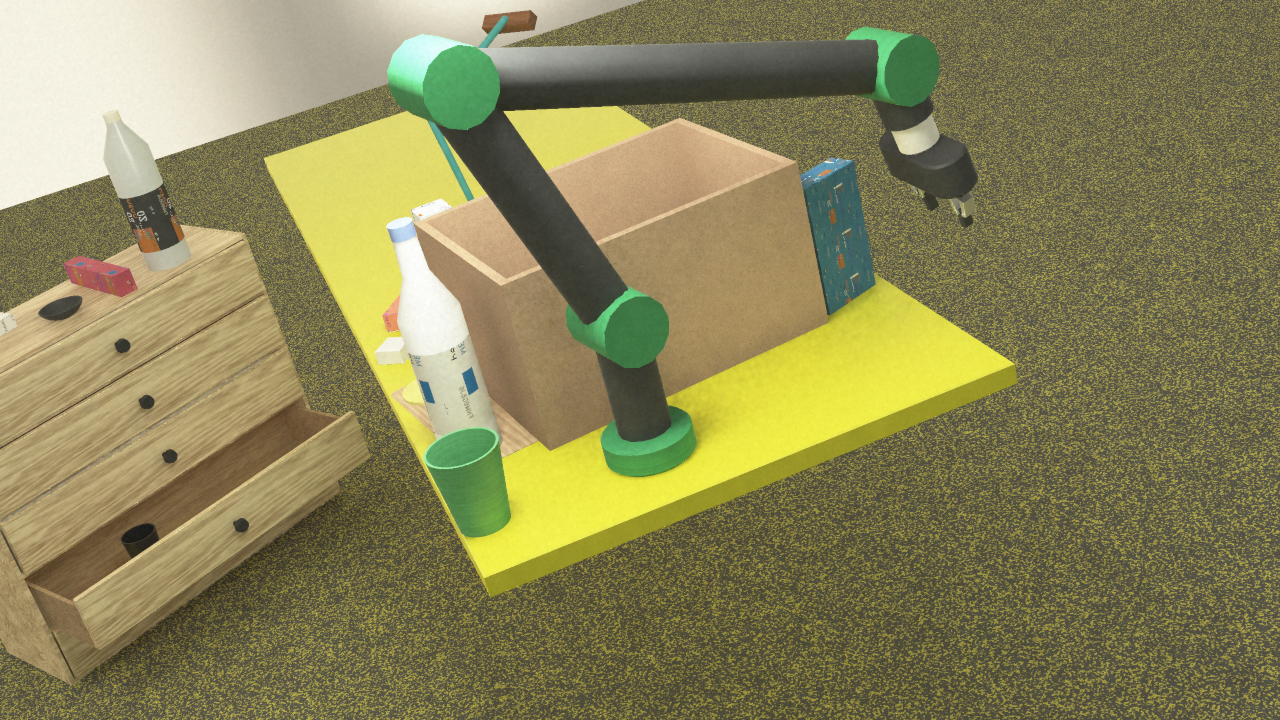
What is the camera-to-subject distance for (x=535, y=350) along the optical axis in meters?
1.777

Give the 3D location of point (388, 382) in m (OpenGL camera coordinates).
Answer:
(-0.343, -0.031, -2.103)

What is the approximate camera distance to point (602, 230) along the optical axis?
209.7 cm

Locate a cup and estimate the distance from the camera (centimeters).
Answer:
(471, 482), 165.3 centimeters

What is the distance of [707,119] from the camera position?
5.004 m

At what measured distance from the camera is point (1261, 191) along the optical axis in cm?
361.3

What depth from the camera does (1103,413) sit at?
2.931m

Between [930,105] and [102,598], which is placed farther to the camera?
[102,598]

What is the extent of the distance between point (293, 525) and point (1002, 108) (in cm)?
241.3

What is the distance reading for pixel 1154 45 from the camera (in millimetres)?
4652

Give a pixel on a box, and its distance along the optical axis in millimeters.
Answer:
[838, 231], 1953 millimeters

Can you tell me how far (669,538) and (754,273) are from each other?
110.9 centimetres

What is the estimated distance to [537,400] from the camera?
5.901 ft

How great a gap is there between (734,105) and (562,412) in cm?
339.3

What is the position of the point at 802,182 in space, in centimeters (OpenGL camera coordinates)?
(20.2, 22.1, -191.9)

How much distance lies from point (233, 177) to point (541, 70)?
4381mm

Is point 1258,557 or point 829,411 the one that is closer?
point 829,411

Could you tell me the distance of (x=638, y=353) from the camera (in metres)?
1.667

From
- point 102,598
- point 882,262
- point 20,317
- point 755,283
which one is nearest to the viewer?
point 755,283
